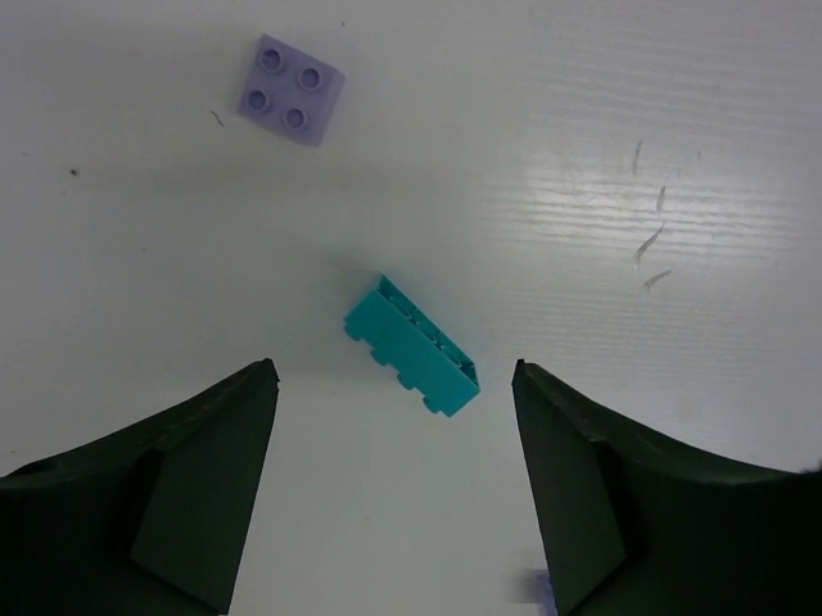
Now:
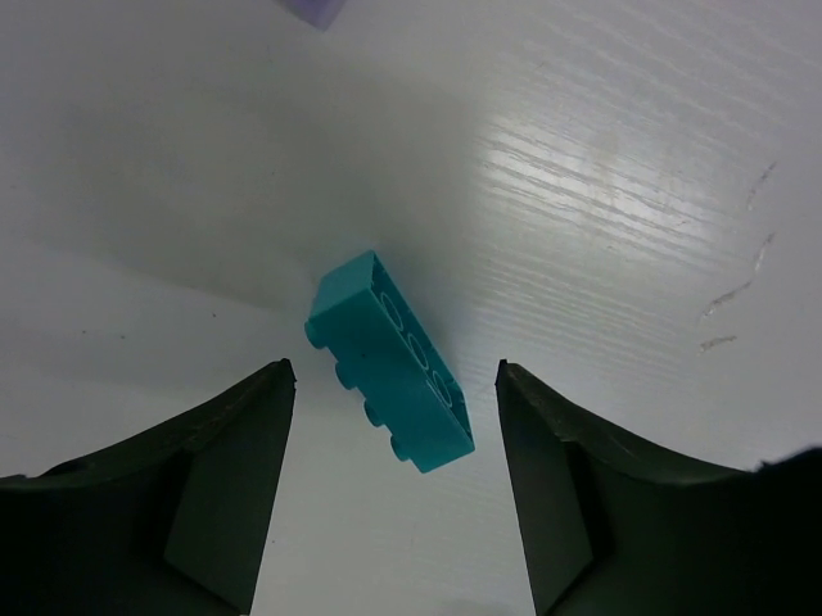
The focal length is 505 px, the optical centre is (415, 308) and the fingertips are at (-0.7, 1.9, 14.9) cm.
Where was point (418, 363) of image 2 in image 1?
[428, 340]
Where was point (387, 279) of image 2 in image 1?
[395, 289]
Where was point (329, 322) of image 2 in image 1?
[357, 319]
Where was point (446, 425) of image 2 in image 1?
[457, 378]
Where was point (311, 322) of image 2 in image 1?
[345, 320]
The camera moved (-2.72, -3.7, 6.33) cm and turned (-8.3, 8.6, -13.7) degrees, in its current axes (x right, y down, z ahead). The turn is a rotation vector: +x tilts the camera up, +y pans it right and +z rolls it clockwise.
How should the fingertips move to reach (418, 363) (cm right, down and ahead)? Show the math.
Same point in image 1: (428, 340)
Lens distortion: small
With the camera's turn undone = (428, 340) rotated by (8.3, -8.6, 13.7) degrees = (353, 260)
Disparity in y = 260 - 363 = -103 px
Pixels from centre = 260 - 308 = -48 px
Depth = (focal length × move down - pixels from centre × move ahead) / disparity = (505 × (-3.7) - (-48) × 6.33) / (-103) = (-1868.5 - (-303.84)) / (-103) = -1564.66 / (-103) = 15.2 cm
Right of the camera = (x - centre x) × depth / focal length = (418 - 415) × 15.2 / 505 = 0.1 cm
Down from the camera = (y - centre y) × depth / focal length = (363 - 308) × 15.2 / 505 = 1.7 cm
Offset = (right, down, depth) - fingertips = (0.1, 1.7, 15.2) - (-0.7, 1.9, 14.9) = (0.8, -0.2, 0.3) cm
If I closed now, would that point be between the fingertips? yes
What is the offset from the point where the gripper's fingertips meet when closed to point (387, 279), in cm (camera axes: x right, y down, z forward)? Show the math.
Same point in image 1: (395, 289)
Lens distortion: small
With the camera's turn undone = (395, 289) rotated by (8.3, -8.6, 13.7) degrees = (332, 201)
Disparity in y = 201 - 279 = -78 px
Pixels from centre = 201 - 308 = -107 px
Depth = (focal length × move down - pixels from centre × move ahead) / disparity = (505 × (-3.7) - (-107) × 6.33) / (-78) = (-1868.5 - (-677.31)) / (-78) = -1191.19 / (-78) = 15.3 cm
Right of the camera = (x - centre x) × depth / focal length = (387 - 415) × 15.3 / 505 = -0.8 cm
Down from the camera = (y - centre y) × depth / focal length = (279 - 308) × 15.3 / 505 = -0.9 cm
Offset = (right, down, depth) - fingertips = (-0.8, -0.9, 15.3) - (-0.7, 1.9, 14.9) = (-0.1, -2.8, 0.4) cm
If I closed now, would that point be between the fingertips? no
